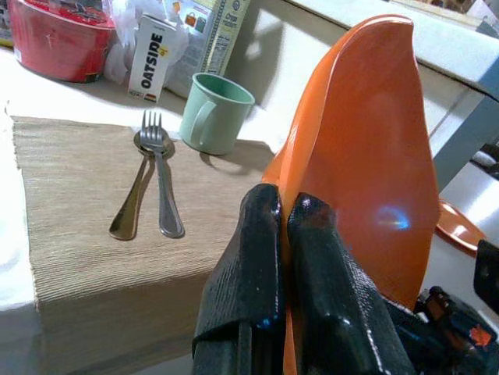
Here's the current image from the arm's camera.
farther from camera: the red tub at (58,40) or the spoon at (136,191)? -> The red tub
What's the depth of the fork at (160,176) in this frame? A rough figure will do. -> 33 cm
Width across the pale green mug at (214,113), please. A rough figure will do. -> 8 cm
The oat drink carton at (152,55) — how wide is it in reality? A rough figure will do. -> 5 cm
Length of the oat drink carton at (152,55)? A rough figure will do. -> 11 cm
